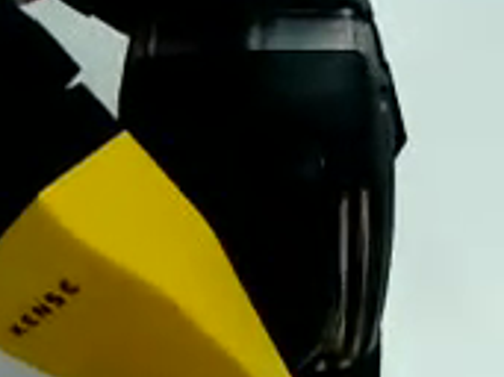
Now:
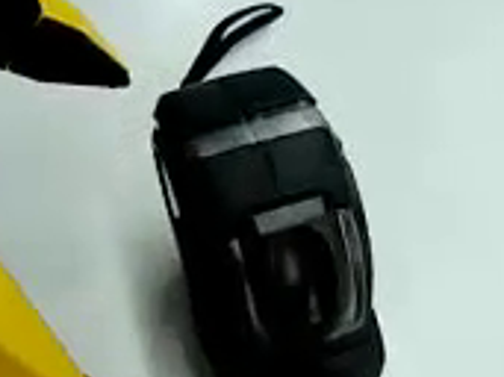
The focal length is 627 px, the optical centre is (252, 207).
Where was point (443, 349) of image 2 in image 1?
out of view
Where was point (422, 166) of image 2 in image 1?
out of view
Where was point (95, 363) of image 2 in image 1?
hidden
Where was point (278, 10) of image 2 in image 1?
out of view
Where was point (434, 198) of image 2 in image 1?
out of view
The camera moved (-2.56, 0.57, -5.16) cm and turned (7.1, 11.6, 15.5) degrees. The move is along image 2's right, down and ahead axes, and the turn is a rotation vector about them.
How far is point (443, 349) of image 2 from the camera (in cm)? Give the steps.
Same point in image 1: out of view, so can't triangulate
Depth by eye ≈ 19.9 cm
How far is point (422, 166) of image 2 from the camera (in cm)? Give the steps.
Same point in image 1: out of view, so can't triangulate
Depth by eye ≈ 26.0 cm
